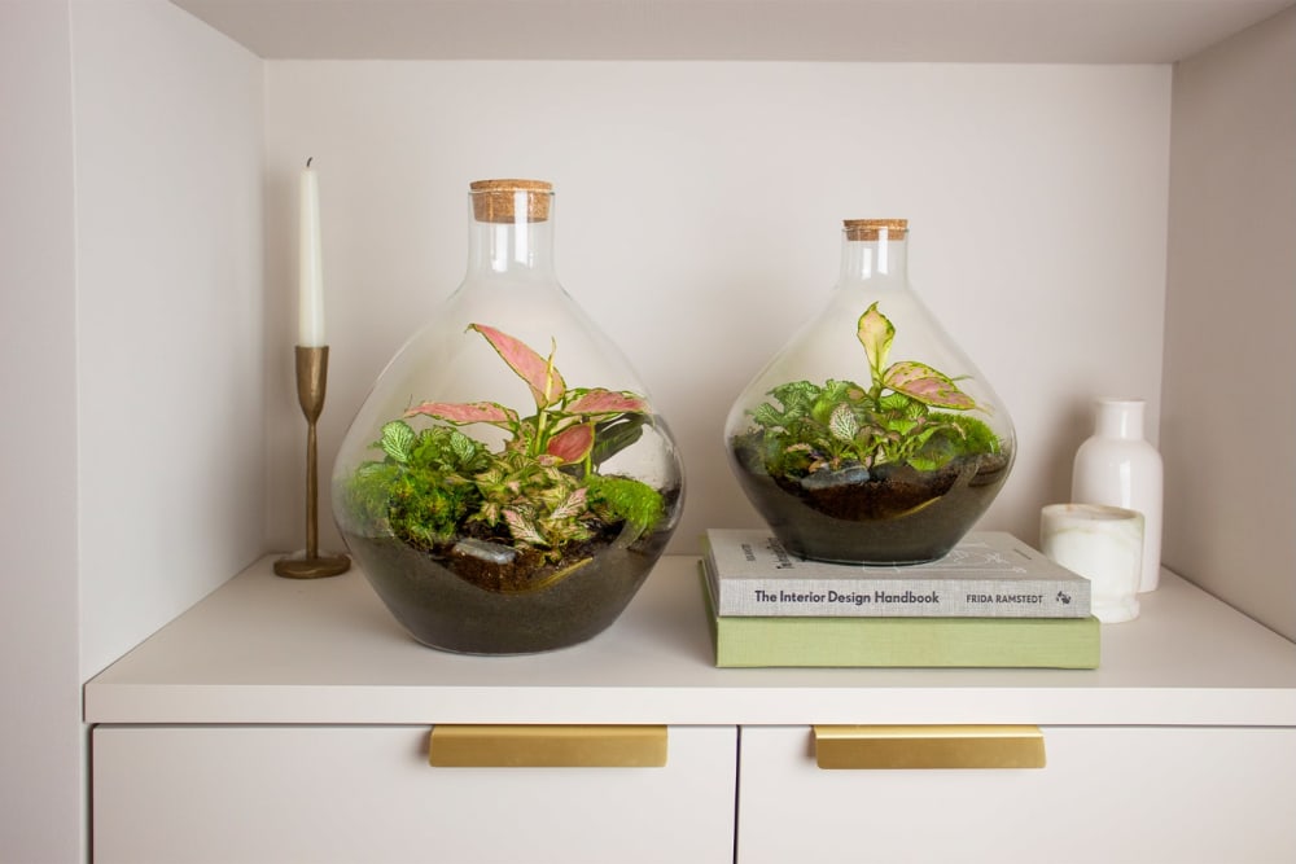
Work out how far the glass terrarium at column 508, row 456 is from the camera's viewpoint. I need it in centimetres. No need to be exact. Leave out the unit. 90
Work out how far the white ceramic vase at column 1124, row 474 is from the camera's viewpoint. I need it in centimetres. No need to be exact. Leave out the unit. 110
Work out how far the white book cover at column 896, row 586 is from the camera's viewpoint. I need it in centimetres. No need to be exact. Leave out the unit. 94
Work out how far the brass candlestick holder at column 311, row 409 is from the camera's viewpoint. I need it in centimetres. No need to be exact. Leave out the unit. 111
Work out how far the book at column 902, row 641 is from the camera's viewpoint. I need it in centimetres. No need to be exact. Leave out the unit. 93
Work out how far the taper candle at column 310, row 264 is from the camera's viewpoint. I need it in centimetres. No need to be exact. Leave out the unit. 109
